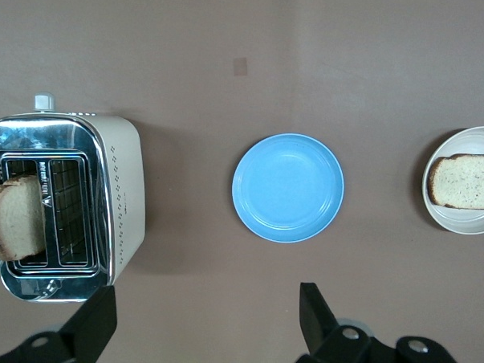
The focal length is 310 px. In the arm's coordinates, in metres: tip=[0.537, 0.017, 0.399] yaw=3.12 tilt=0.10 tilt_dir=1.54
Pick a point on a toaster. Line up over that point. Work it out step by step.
Toaster: pixel (83, 156)
Going straight down, the gripper lands at: (224, 166)
Offset right in the image: about -0.166 m
Offset up in the image: about 0.046 m
Image right, in the arm's axes = (cos(yaw), sin(yaw)) = (cos(3.12), sin(3.12)) = (-1.000, 0.022)
Image up, in the arm's axes = (-sin(yaw), cos(yaw)) = (-0.022, -1.000)
Move = offset right * image right + offset up * image up = -0.166 * (-1.000, 0.022) + 0.046 * (-0.022, -1.000) = (0.165, -0.050) m
Goal = tip + move = (0.537, 0.017) + (0.165, -0.050) = (0.702, -0.033) m
Distance to move = sqrt(0.165^2 + (-0.050)^2) = 0.172 m
Already lined up (within 0.02 m)? 0.172 >= 0.02, so no
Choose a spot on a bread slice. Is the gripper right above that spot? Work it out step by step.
Bread slice: pixel (12, 212)
Going straight down, the gripper lands at: (224, 166)
Offset right in the image: about -0.247 m
Offset up in the image: about -0.016 m
Image right, in the arm's axes = (cos(yaw), sin(yaw)) = (cos(3.12), sin(3.12)) = (-1.000, 0.022)
Image up, in the arm's axes = (-sin(yaw), cos(yaw)) = (-0.022, -1.000)
Move = offset right * image right + offset up * image up = -0.247 * (-1.000, 0.022) + (-0.016) * (-0.022, -1.000) = (0.247, 0.011) m
Goal = tip + move = (0.537, 0.017) + (0.247, 0.011) = (0.784, 0.028) m
Distance to move = sqrt(0.247^2 + 0.011^2) = 0.247 m
Lined up (within 0.02 m)? 0.247 >= 0.02, so no
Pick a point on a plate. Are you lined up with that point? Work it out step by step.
Plate: pixel (288, 186)
Going straight down, the gripper lands at: (224, 166)
Offset right in the image: about 0.116 m
Offset up in the image: about -0.037 m
Image right, in the arm's axes = (cos(yaw), sin(yaw)) = (cos(3.12), sin(3.12)) = (-1.000, 0.022)
Image up, in the arm's axes = (-sin(yaw), cos(yaw)) = (-0.022, -1.000)
Move = offset right * image right + offset up * image up = 0.116 * (-1.000, 0.022) + (-0.037) * (-0.022, -1.000) = (-0.115, 0.040) m
Goal = tip + move = (0.537, 0.017) + (-0.115, 0.040) = (0.422, 0.057) m
Distance to move = sqrt((-0.115)^2 + 0.040^2) = 0.122 m
Lined up (within 0.02 m)? 0.122 >= 0.02, so no
